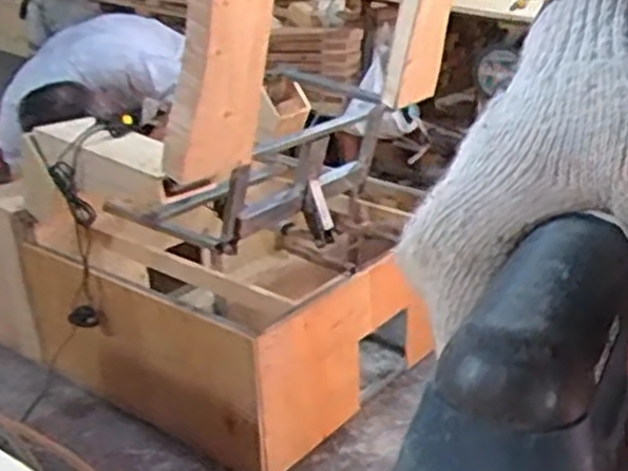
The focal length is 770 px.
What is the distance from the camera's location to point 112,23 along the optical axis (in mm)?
2157

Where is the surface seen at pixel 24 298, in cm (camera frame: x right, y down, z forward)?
(-65.1, 14.5, 197.8)

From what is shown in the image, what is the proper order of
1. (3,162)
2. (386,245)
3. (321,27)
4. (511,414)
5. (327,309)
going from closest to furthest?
(511,414)
(327,309)
(386,245)
(3,162)
(321,27)

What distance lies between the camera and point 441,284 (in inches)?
8.17

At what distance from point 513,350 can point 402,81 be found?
161.5cm

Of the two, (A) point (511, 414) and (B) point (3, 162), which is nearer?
(A) point (511, 414)

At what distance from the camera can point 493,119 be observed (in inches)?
8.97

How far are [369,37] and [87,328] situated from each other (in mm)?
1220

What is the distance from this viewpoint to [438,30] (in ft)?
5.516

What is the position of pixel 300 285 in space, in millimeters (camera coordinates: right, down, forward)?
(-23, 121, 1915)

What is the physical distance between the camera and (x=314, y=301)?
1534 mm

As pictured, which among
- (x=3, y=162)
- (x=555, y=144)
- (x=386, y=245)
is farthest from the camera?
(x=3, y=162)

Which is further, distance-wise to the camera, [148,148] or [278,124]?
[278,124]

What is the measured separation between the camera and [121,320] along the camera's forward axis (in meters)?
1.710

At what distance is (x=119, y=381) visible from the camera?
5.856 ft

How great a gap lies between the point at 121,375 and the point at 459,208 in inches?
65.36

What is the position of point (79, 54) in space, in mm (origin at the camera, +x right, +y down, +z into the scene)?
(-542, -437, 2005)

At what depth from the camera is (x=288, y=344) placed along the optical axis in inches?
59.21

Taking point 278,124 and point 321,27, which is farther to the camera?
point 321,27

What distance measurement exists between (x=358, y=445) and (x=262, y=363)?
0.330m

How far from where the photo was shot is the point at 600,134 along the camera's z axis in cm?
19.9

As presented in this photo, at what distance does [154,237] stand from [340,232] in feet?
1.715

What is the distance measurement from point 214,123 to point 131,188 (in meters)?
0.312
